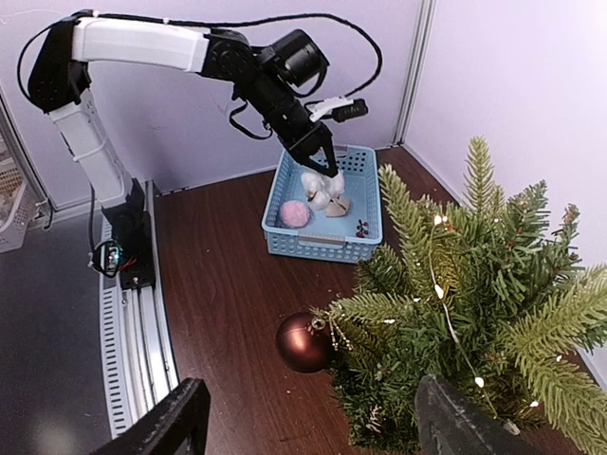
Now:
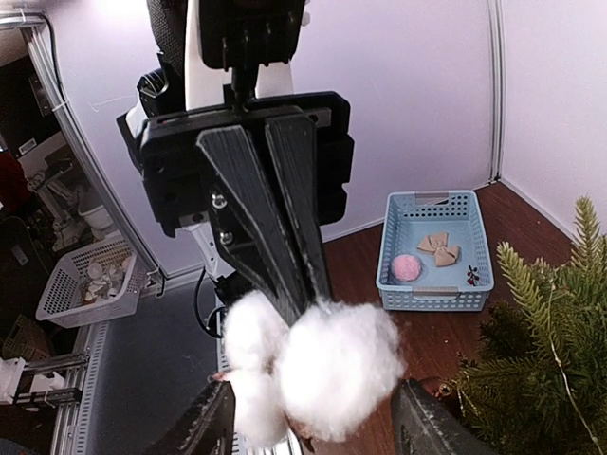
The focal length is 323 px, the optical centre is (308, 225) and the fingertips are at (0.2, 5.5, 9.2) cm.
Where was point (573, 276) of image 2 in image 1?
[460, 215]
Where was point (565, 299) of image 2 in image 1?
[451, 238]
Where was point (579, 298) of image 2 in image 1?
[466, 238]
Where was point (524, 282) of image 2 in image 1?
[406, 209]
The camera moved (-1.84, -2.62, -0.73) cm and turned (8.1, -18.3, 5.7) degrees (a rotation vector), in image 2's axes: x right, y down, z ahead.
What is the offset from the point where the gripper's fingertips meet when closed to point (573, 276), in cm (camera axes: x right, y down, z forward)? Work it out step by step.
Same point in image 1: (460, 215)
Lens distortion: too large to triangulate
Depth: about 14.8 cm
Right of the camera: about 16.1 cm
Down from the camera: about 3.1 cm
From the fingertips = (right, down, depth) - fingertips = (16.1, 3.1, 14.8) - (0.2, 5.5, 9.2) = (15.9, -2.4, 5.6) cm
Between the fingers? no
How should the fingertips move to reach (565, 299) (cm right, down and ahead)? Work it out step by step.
Same point in image 1: (451, 238)
Lens distortion: too large to triangulate
Depth: about 15.2 cm
Right of the camera: about 16.0 cm
Down from the camera: about 4.6 cm
From the fingertips = (right, down, depth) - fingertips = (16.0, 4.6, 15.2) - (0.2, 5.5, 9.2) = (15.8, -0.9, 6.0) cm
Between the fingers? no
